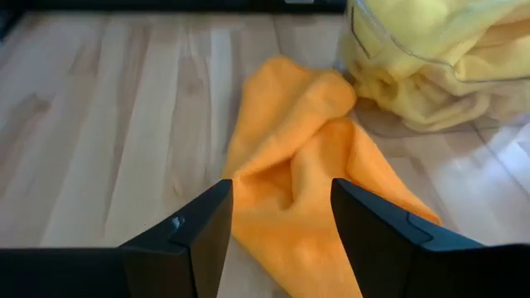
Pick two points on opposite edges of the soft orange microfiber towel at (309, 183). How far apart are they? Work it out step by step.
True size: about 14.4 cm
Endpoints: (244, 245), (364, 131)
Apparent size = sqrt((364 - 244)^2 + (245 - 131)^2) = 166 px
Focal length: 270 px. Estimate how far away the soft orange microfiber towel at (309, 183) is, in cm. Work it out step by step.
Distance from the camera = focal length * true size / apparent size = 270 * 14.4 / 166 = 23.4 cm
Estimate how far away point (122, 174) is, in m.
0.250
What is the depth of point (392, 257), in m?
0.068
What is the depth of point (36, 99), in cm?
29.8
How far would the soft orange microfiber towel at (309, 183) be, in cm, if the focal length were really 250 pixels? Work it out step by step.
Distance from the camera = focal length * true size / apparent size = 250 * 14.4 / 166 = 21.7 cm
